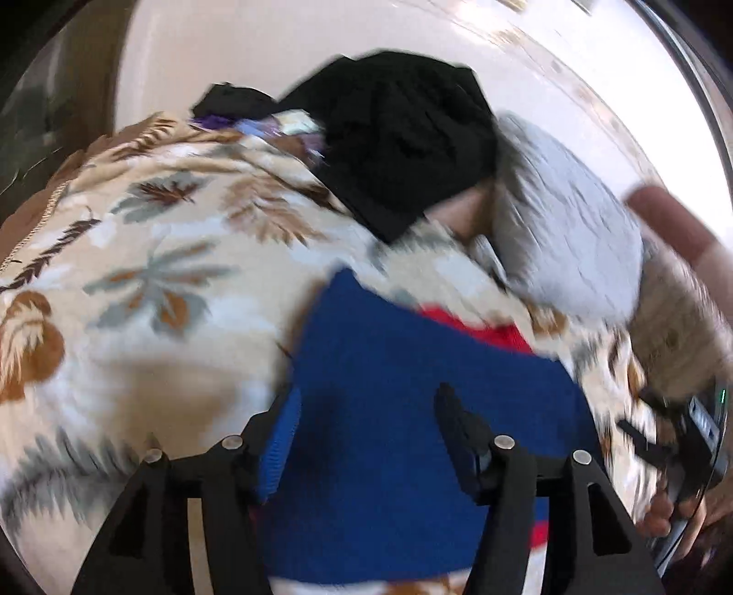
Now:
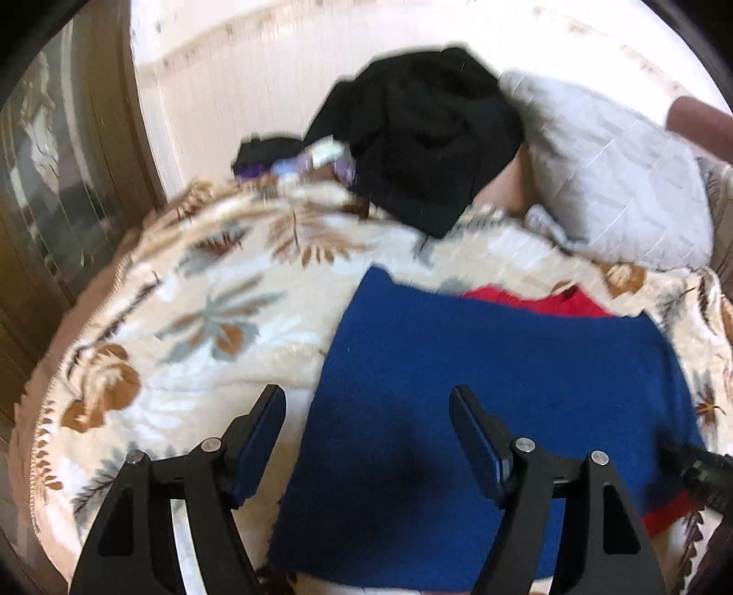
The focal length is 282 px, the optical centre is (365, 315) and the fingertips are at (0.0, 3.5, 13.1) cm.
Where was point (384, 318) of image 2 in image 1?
[352, 323]
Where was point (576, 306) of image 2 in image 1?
[510, 341]
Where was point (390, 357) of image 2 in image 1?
[356, 363]
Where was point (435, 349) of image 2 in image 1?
[396, 361]
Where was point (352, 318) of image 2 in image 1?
[322, 317]
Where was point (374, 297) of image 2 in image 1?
[343, 299]
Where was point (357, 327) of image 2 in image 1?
[327, 328]
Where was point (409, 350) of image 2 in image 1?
[373, 358]
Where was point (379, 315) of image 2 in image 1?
[347, 319]
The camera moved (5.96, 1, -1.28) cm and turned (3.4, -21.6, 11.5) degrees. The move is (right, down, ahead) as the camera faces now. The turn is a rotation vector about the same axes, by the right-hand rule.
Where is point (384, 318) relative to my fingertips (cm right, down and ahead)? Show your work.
Same point in image 1: (352, 323)
Lens distortion: small
Without the rotation = (352, 323) rotated by (-3.4, 21.6, -11.5) degrees = (465, 332)
Shift in x = 465 - 384 = 81 px
Pixels from centre = 465 - 365 = 100 px
Depth = (focal length * move right - pixels from centre * move ahead) / shift = (282 * 5.96 - 100 * (-1.28)) / 81 = (1680.72 - (-128)) / 81 = 1808.72 / 81 = 22.3 cm
Right of the camera = (x - centre x) * depth / focal length = (384 - 365) * 22.3 / 282 = 1.5 cm
Down from the camera = (y - centre y) * depth / focal length = (318 - 315) * 22.3 / 282 = 0.2 cm
Offset = (right, down, depth) - fingertips = (1.5, 0.2, 22.3) - (0.0, 3.5, 13.1) = (1.5, -3.3, 9.2) cm
Is that point where the fingertips would close? no
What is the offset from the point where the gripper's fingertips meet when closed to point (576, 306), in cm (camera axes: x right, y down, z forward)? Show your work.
Same point in image 1: (510, 341)
Lens distortion: too large to triangulate
Depth by eye ~ 24.0 cm
Right of the camera ~ 22.7 cm
Down from the camera ~ -1.0 cm
Offset = (right, down, depth) - fingertips = (22.7, -1.0, 24.0) - (0.0, 3.5, 13.1) = (22.7, -4.5, 10.9) cm
Is that point where the fingertips would close? no
